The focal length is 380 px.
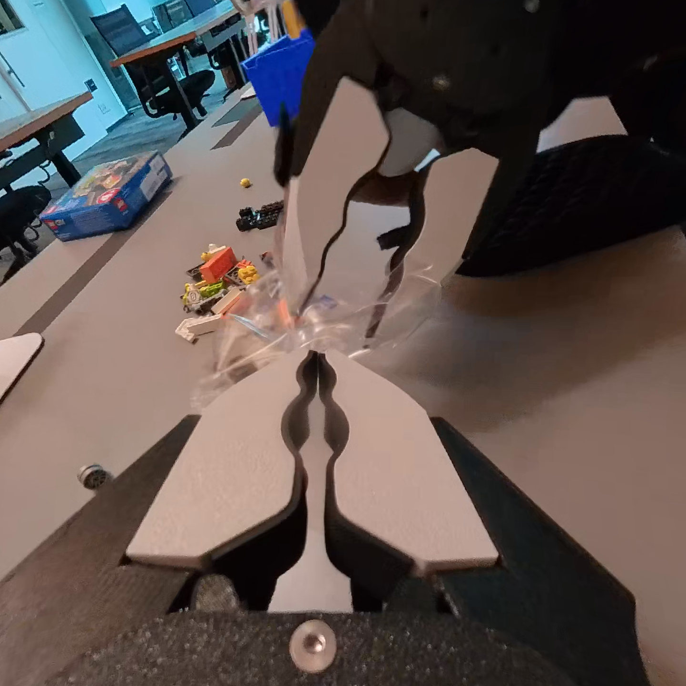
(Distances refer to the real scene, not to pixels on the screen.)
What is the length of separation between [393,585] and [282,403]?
49 millimetres

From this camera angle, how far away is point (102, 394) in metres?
0.300

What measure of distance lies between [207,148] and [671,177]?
29.81 inches

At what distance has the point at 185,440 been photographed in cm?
8.2

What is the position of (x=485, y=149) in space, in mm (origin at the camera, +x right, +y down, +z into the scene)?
(56, -77, 169)

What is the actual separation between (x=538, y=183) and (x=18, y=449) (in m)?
0.452

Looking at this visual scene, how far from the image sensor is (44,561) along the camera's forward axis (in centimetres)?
5.5

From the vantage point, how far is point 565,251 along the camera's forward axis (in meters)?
0.278

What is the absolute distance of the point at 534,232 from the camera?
279 mm

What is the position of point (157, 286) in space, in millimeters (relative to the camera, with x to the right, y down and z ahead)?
(-202, -57, 409)

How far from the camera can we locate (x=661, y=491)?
16.3 centimetres

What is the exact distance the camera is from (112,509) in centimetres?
6.5

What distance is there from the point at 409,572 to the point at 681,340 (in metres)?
0.229

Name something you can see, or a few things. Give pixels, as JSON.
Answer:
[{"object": "clear plastic bag", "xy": [308, 316]}]

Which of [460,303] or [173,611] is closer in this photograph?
[173,611]

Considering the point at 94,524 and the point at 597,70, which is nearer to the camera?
the point at 94,524

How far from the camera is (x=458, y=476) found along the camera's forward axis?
78 millimetres

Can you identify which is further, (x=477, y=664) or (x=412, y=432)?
(x=412, y=432)
